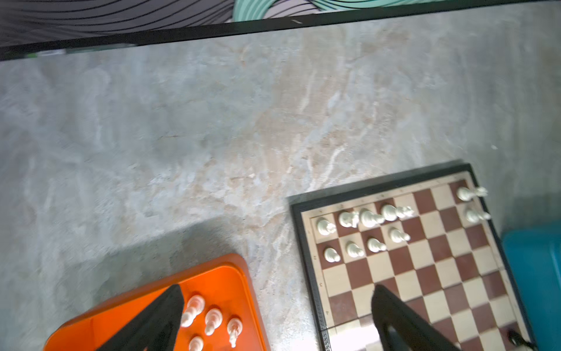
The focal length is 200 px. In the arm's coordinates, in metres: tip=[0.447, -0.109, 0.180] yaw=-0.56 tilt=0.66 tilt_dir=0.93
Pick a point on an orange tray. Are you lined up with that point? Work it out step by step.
Orange tray: pixel (219, 279)
Where the gripper would land if lowered vertically: (266, 248)
Offset right in the image ≈ -0.058 m
Offset up in the image ≈ -0.033 m
Image right, in the arm's axes = (cos(yaw), sin(yaw)) = (cos(-0.56), sin(-0.56)) = (0.847, -0.531)
Image up, in the arm's axes = (-sin(yaw), cos(yaw)) = (0.531, 0.847)
Move = offset right * image right + offset up * image up = -0.058 * (0.847, -0.531) + (-0.033) * (0.531, 0.847) = (-0.067, 0.003) m
New position = tip + move = (0.447, -0.109) + (-0.067, 0.003) = (0.380, -0.106) m
Distance to move = sqrt((-0.067)^2 + 0.003^2) = 0.067 m
Lined up (within 0.02 m)? 0.067 >= 0.02, so no
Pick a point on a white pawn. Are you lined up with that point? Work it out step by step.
White pawn: pixel (195, 305)
Where the gripper would land if lowered vertically: (266, 248)
Offset right in the image ≈ -0.081 m
Offset up in the image ≈ -0.055 m
Image right, in the arm's axes = (cos(yaw), sin(yaw)) = (cos(-0.56), sin(-0.56)) = (0.847, -0.531)
Image up, in the arm's axes = (-sin(yaw), cos(yaw)) = (0.531, 0.847)
Move = offset right * image right + offset up * image up = -0.081 * (0.847, -0.531) + (-0.055) * (0.531, 0.847) = (-0.098, -0.004) m
New position = tip + move = (0.447, -0.109) + (-0.098, -0.004) = (0.349, -0.113) m
Distance to move = sqrt((-0.098)^2 + (-0.004)^2) = 0.098 m
Lined up (within 0.02 m)? 0.098 >= 0.02, so no
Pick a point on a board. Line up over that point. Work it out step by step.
Board: pixel (445, 271)
Where the gripper would land if lowered vertically: (266, 248)
Offset right in the image ≈ 0.243 m
Offset up in the image ≈ -0.030 m
Image right, in the arm's axes = (cos(yaw), sin(yaw)) = (cos(-0.56), sin(-0.56)) = (0.847, -0.531)
Image up, in the arm's axes = (-sin(yaw), cos(yaw)) = (0.531, 0.847)
Move = offset right * image right + offset up * image up = 0.243 * (0.847, -0.531) + (-0.030) * (0.531, 0.847) = (0.190, -0.154) m
New position = tip + move = (0.447, -0.109) + (0.190, -0.154) = (0.637, -0.263) m
Distance to move = sqrt(0.190^2 + (-0.154)^2) = 0.245 m
Lined up before the move (within 0.02 m)? 0.245 >= 0.02, so no
